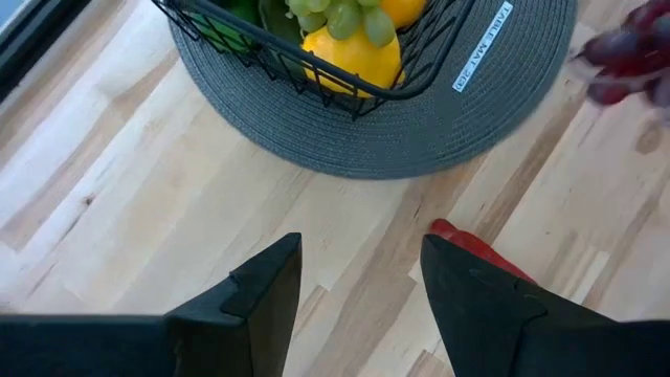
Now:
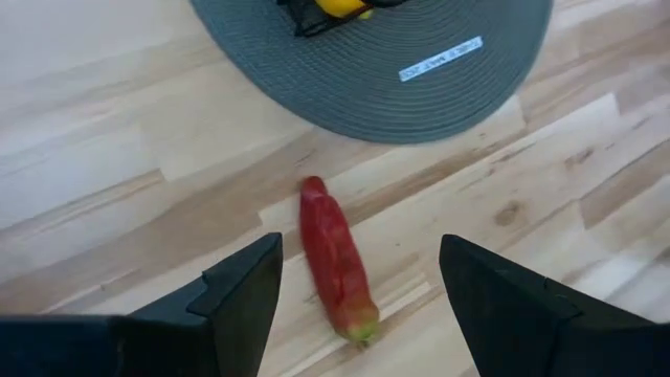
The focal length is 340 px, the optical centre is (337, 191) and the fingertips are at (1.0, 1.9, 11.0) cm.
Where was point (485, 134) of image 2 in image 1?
[569, 80]
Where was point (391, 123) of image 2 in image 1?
[474, 132]
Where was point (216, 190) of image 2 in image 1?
[366, 276]
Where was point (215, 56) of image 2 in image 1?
[307, 176]
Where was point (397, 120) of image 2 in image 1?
[478, 127]
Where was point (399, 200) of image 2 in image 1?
[523, 194]
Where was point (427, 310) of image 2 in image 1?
[619, 278]
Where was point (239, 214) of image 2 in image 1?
[393, 284]
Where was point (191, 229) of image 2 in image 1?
[365, 318]
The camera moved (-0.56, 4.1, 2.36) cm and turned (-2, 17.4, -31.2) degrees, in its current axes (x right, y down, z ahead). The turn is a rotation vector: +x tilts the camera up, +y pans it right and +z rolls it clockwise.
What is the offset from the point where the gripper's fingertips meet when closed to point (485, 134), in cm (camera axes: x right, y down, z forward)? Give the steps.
Same point in image 1: (569, 80)
Lens distortion: small
With the camera's turn undone = (569, 80) rotated by (2, -17.4, 31.2) degrees = (467, 177)
Shift in y = 177 - 134 = 43 px
Pixels from centre = 177 - 191 = -14 px
Depth = (focal length · move down - pixels from centre · move ahead) / shift = (340 · 4.1 - (-14) · 2.36) / 43 = (1394 - (-33.04)) / 43 = 1427.04 / 43 = 33.2 cm
Right of the camera = (x - centre x) · depth / focal length = (485 - 337) · 33.2 / 340 = 14.5 cm
Down from the camera = (y - centre y) · depth / focal length = (134 - 191) · 33.2 / 340 = -5.6 cm
From the fingertips = (right, down, depth) - fingertips = (14.5, -5.6, 33.2) - (1.0, 1.9, 11.0) = (13.5, -7.5, 22.2) cm
Between the fingers? no
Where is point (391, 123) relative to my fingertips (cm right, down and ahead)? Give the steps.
Same point in image 1: (474, 132)
Lens distortion: small
With the camera's turn undone = (474, 132) rotated by (2, -17.4, 31.2) degrees = (381, 173)
Shift in y = 173 - 123 = 50 px
Pixels from centre = 173 - 191 = -18 px
Depth = (focal length · move down - pixels from centre · move ahead) / shift = (340 · 4.1 - (-18) · 2.36) / 50 = (1394 - (-42.48)) / 50 = 1436.48 / 50 = 28.7 cm
Right of the camera = (x - centre x) · depth / focal length = (391 - 337) · 28.7 / 340 = 4.6 cm
Down from the camera = (y - centre y) · depth / focal length = (123 - 191) · 28.7 / 340 = -5.7 cm
From the fingertips = (right, down, depth) - fingertips = (4.6, -5.7, 28.7) - (1.0, 1.9, 11.0) = (3.6, -7.6, 17.7) cm
Between the fingers? no
